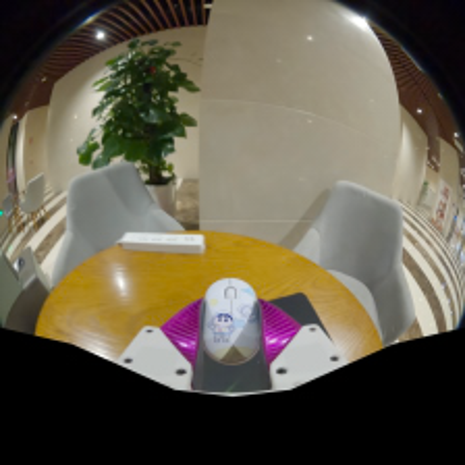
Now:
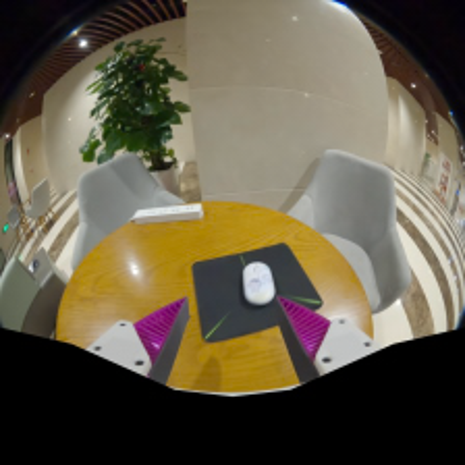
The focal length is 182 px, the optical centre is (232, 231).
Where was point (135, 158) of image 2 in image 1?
[132, 169]
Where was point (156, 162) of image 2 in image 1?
[154, 176]
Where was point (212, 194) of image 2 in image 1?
[212, 219]
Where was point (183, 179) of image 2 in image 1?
[179, 197]
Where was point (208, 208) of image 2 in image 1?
[211, 241]
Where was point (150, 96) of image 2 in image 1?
[156, 103]
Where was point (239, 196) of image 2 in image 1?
[241, 224]
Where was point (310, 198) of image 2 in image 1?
[318, 232]
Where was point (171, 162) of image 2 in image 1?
[169, 178]
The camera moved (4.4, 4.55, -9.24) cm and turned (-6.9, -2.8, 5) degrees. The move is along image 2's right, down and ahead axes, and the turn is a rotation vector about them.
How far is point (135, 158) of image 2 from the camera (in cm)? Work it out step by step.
Same point in image 1: (132, 169)
Lens distortion: too large to triangulate
Estimated depth ≈ 98.0 cm
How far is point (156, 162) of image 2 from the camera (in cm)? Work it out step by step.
Same point in image 1: (154, 176)
Lens distortion: too large to triangulate
Estimated depth ≈ 162.4 cm
